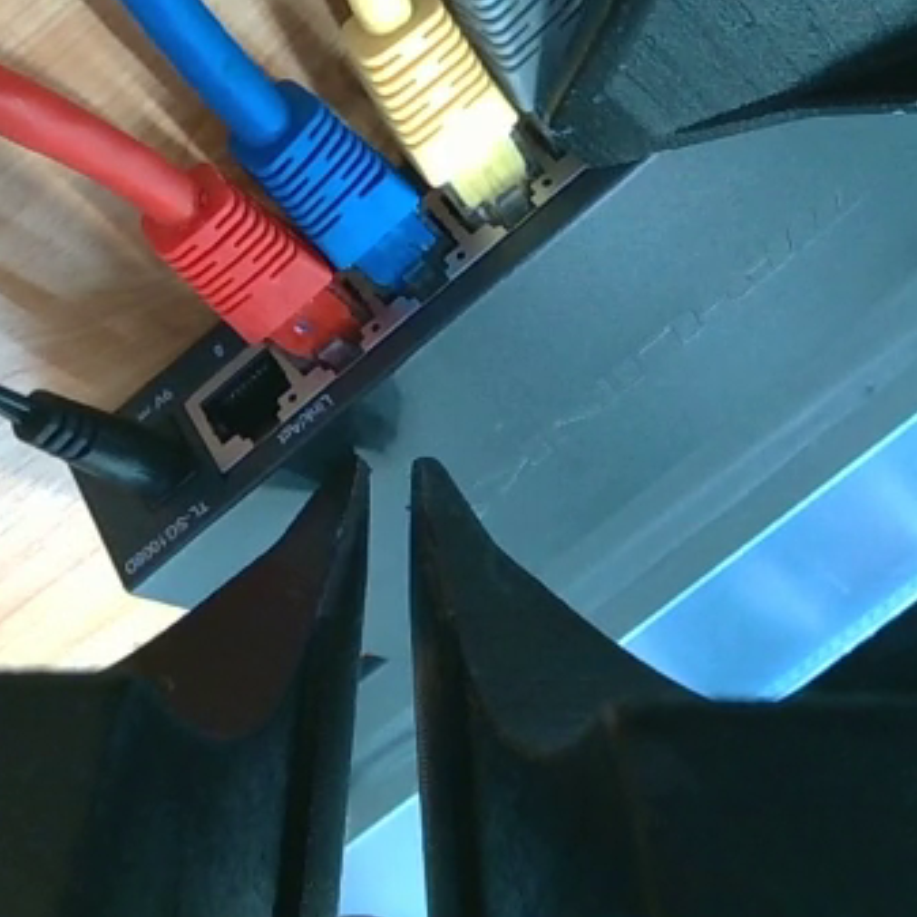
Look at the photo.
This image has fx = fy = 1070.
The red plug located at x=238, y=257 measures 12 millimeters across.
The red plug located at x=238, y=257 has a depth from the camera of 119 millimeters.
